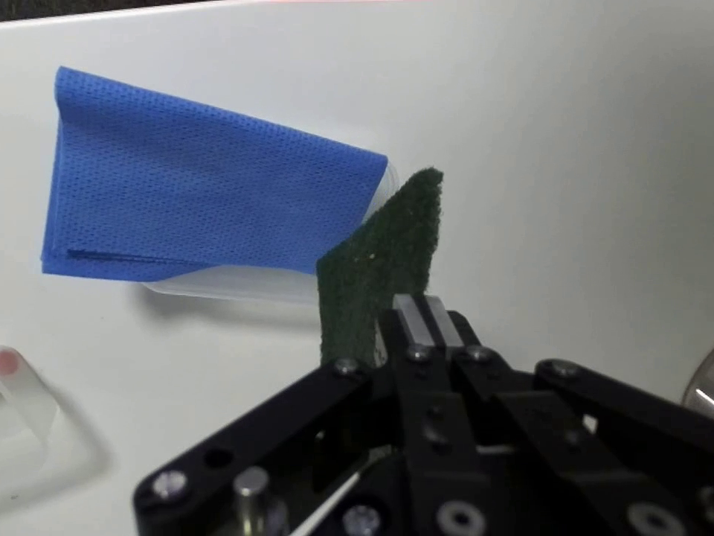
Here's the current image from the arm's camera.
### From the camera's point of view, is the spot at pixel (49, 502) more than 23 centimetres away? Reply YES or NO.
YES.

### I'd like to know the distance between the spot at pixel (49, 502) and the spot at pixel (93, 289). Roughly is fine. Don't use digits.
Twenty-four centimetres.

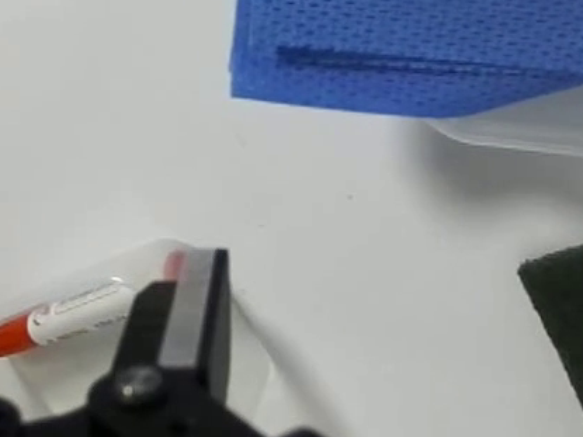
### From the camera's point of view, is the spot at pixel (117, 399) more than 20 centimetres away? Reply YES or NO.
NO.

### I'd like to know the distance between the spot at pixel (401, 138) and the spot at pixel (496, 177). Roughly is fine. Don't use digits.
Four centimetres.

